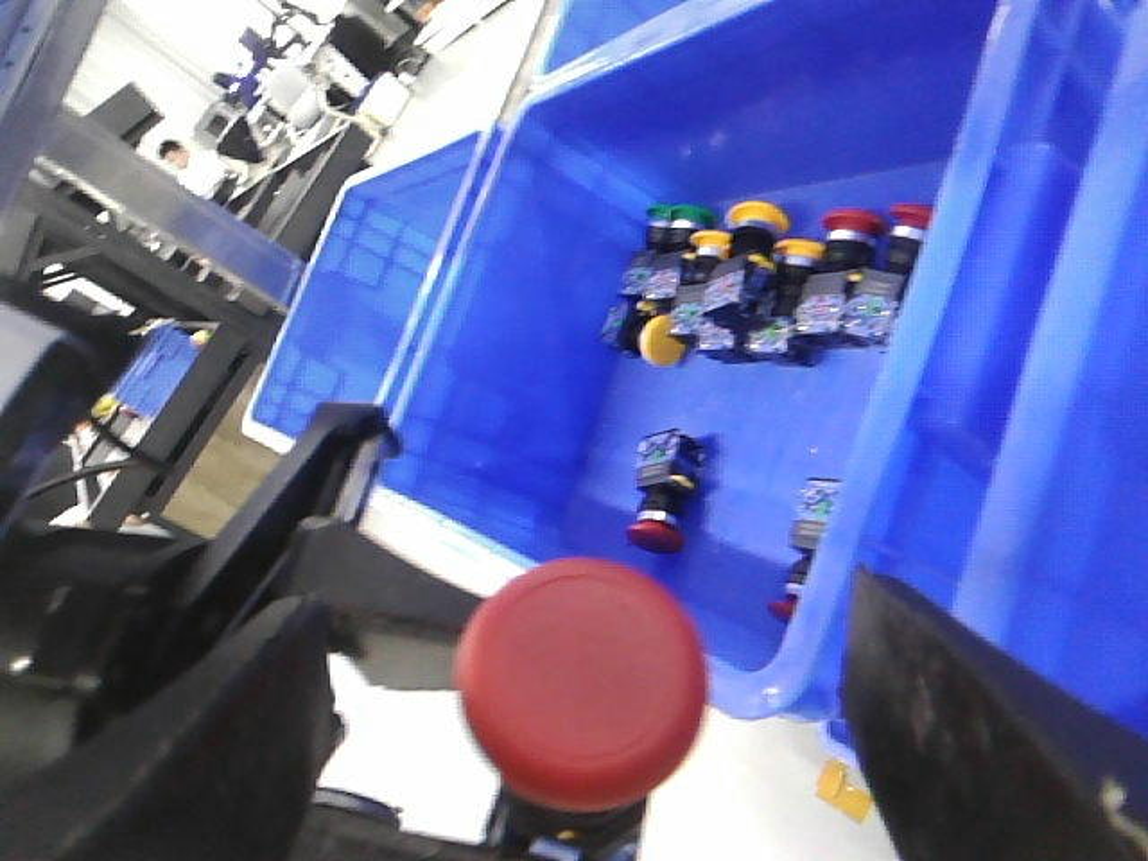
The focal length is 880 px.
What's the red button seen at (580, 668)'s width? roughly 1.5 in
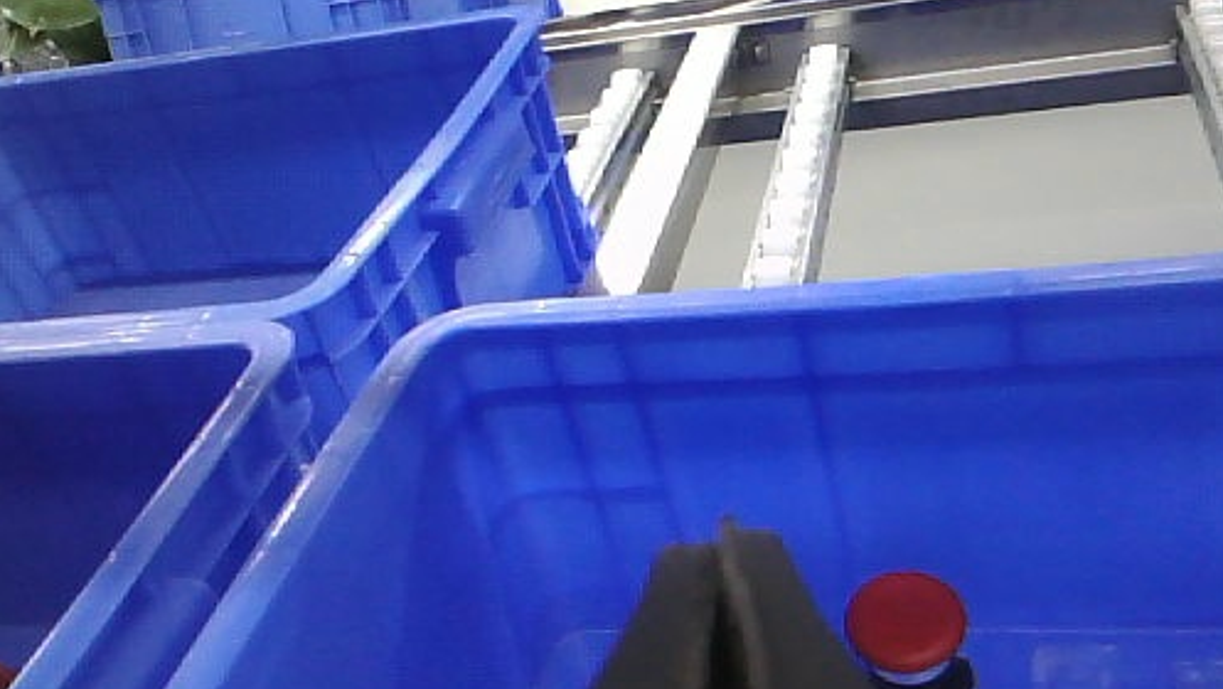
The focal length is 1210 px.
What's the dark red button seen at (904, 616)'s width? roughly 1.5 in
